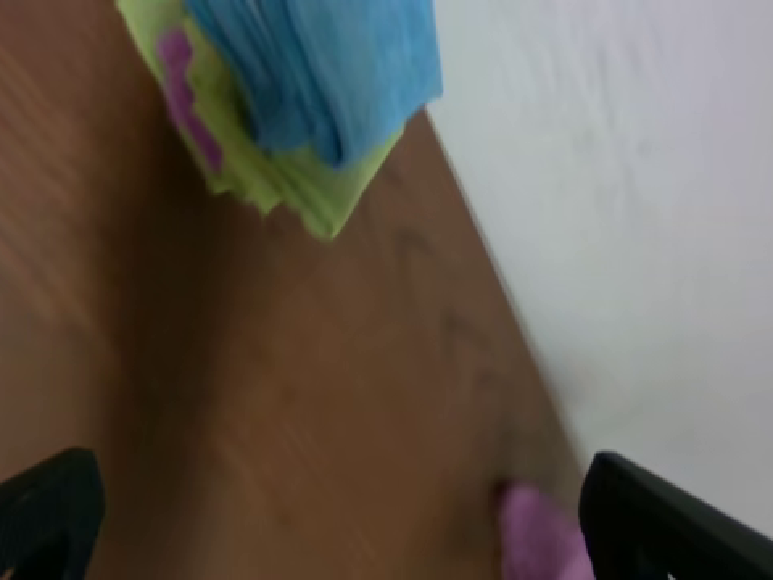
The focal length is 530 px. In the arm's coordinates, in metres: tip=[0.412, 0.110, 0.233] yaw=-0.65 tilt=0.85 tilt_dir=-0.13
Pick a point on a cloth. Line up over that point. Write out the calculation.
Cloth: at (335, 63)
Spot straight below the gripper: (1, 325)
Error right in the image ≈ 0.127 m
Error up in the image ≈ 0.135 m
Image right, in the arm's axes = (cos(yaw), sin(yaw)) = (cos(-0.65), sin(-0.65)) = (0.796, -0.605)
Image up, in the arm's axes = (-sin(yaw), cos(yaw)) = (0.605, 0.796)
Move = error right × image right + error up × image up = 0.127 × (0.796, -0.605) + 0.135 × (0.605, 0.796) = (0.183, 0.031) m
Goal = tip + move = (0.412, 0.110) + (0.183, 0.031) = (0.595, 0.141) m
Length of the move = √(0.183² + 0.031²) = 0.186 m
Already lined up (within 0.02 m)? 0.186 ≥ 0.02, so no
